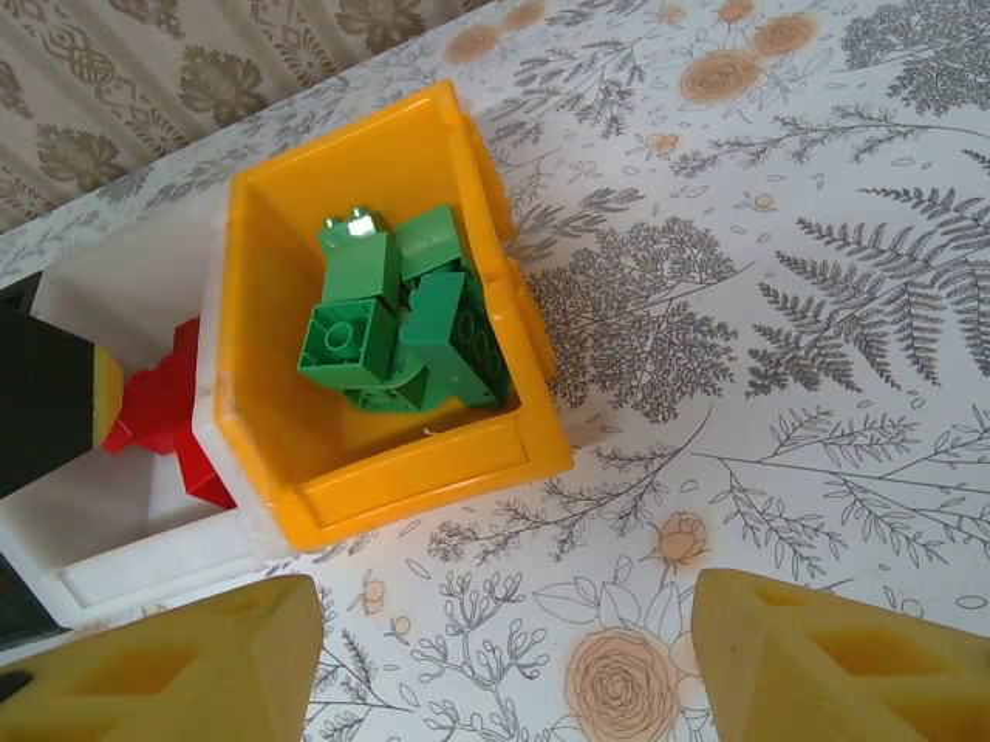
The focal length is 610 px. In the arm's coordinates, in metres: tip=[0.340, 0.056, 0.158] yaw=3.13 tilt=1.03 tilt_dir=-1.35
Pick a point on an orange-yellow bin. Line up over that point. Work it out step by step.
Orange-yellow bin: pixel (419, 466)
Going straight down, the gripper lands at: (651, 673)
Offset right in the picture: about -0.070 m
Offset up in the picture: about 0.071 m
Picture right, in the arm's axes = (cos(yaw), sin(yaw)) = (cos(3.13), sin(3.13)) = (-1.000, 0.012)
Picture up, in the arm's axes = (-sin(yaw), cos(yaw)) = (-0.012, -1.000)
Move = offset right * picture right + offset up * picture up = -0.070 * (-1.000, 0.012) + 0.071 * (-0.012, -1.000) = (0.069, -0.072) m
New position = tip + move = (0.340, 0.056) + (0.069, -0.072) = (0.409, -0.016) m
Length of the move = sqrt(0.069^2 + (-0.072)^2) = 0.100 m
Lined up before the move (within 0.02 m)? 0.100 >= 0.02, so no
